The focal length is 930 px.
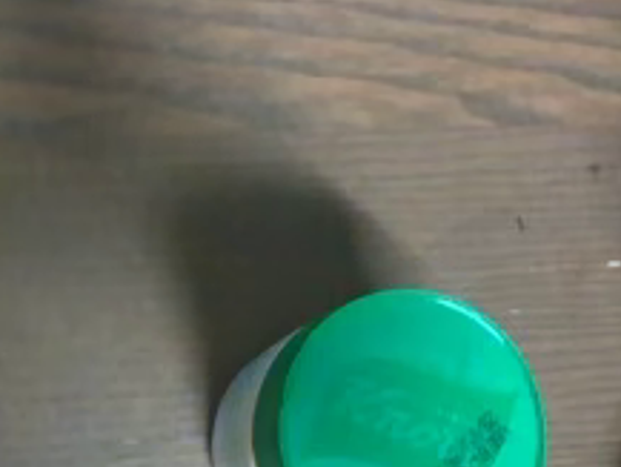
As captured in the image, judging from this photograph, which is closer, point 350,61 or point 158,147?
point 158,147

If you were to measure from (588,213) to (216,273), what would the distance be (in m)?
0.137

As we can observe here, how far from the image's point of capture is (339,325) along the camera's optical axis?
0.692 feet

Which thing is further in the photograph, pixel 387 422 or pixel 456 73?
pixel 456 73

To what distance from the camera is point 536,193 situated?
1.095ft

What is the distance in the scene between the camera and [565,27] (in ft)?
1.172

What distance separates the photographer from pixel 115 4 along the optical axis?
30.8 centimetres

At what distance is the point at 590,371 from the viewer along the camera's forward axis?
0.321m

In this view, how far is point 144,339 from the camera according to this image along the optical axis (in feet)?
0.918

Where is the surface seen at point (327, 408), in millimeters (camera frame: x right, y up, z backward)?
(4, -39, -205)

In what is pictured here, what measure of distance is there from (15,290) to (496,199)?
164mm

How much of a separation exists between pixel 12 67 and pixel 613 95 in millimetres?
214

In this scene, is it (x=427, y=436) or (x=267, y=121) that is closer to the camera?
(x=427, y=436)

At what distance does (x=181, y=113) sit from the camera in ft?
0.996

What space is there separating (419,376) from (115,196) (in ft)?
0.404

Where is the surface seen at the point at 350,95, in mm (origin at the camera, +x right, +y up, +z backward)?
(13, 46, -323)

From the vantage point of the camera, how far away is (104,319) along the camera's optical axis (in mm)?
278

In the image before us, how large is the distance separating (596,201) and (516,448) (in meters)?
0.149

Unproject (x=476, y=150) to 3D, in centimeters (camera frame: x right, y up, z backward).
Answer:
(5.7, 2.8, -33.2)

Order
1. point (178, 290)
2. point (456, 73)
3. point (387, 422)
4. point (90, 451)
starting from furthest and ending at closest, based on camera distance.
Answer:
point (456, 73) > point (178, 290) > point (90, 451) > point (387, 422)

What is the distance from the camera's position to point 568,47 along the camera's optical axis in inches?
13.99

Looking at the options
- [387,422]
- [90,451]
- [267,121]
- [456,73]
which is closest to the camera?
[387,422]

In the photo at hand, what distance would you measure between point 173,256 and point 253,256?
26mm
